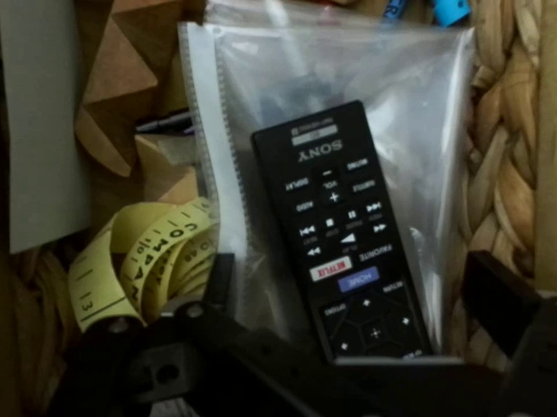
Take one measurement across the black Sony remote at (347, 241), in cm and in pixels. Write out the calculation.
Physical size ≈ 4.2 cm
Opposite edges: (289, 258), (397, 227)
Size in the image = √((397 - 289)² + (258 - 227)²) = 112 px
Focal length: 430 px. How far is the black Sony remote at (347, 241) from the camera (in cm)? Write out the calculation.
Distance from the camera = focal length · physical size / size in the image = 430 · 4.2 / 112 = 16.1 cm
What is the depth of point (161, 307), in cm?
13.9
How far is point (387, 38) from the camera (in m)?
0.17
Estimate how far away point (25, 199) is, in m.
0.12
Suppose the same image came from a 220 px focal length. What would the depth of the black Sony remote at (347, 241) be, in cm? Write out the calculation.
Distance from the camera = focal length · physical size / size in the image = 220 · 4.2 / 112 = 8.2 cm
